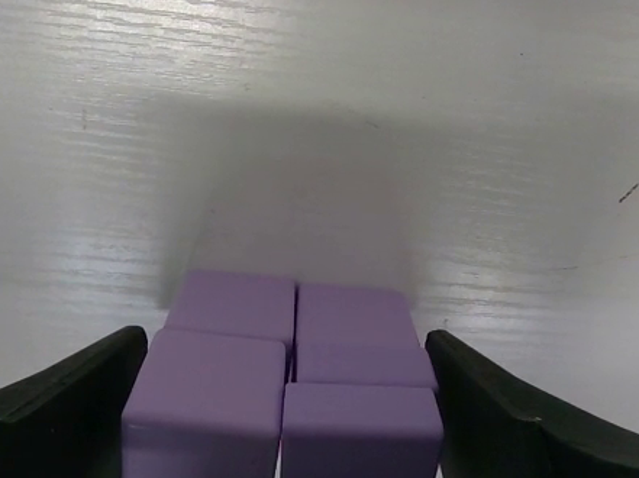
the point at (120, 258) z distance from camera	15.3 cm
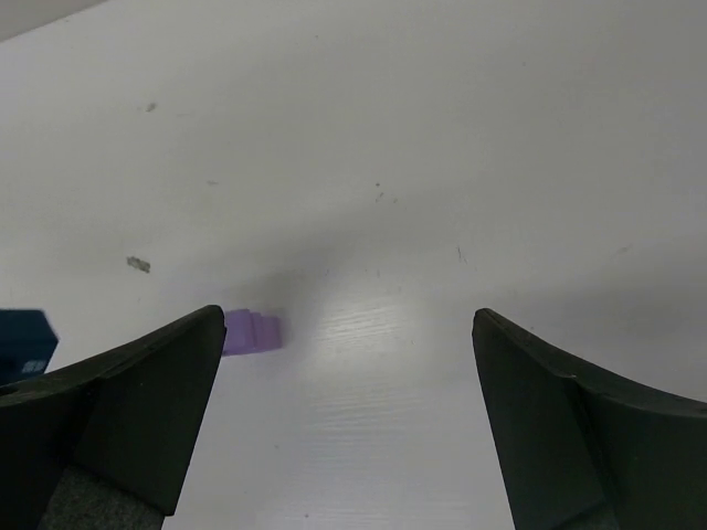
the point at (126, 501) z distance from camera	9.0 cm
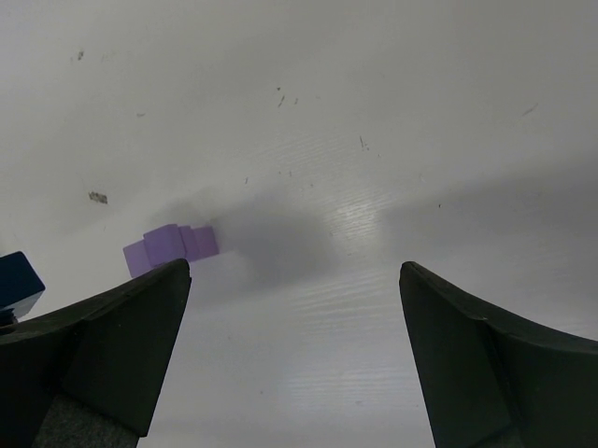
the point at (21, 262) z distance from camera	23.2 cm
